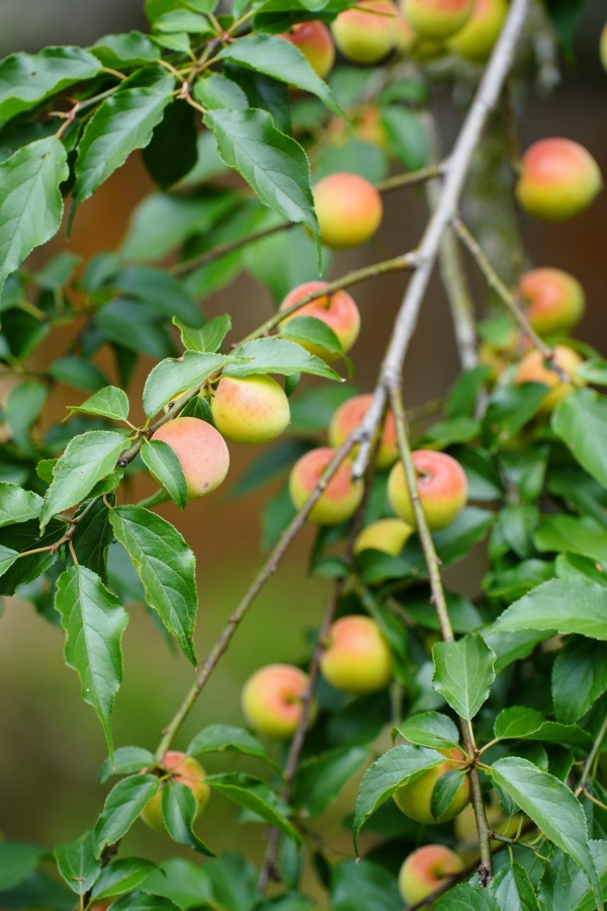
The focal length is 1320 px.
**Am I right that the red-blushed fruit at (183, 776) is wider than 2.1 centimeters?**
yep

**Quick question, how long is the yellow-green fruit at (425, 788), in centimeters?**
around 3.1 centimeters

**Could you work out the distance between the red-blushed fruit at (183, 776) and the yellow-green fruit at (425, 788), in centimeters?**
around 9.8 centimeters

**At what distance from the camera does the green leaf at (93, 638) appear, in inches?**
around 18.5 inches

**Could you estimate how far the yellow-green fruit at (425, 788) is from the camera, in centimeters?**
around 50.6 centimeters

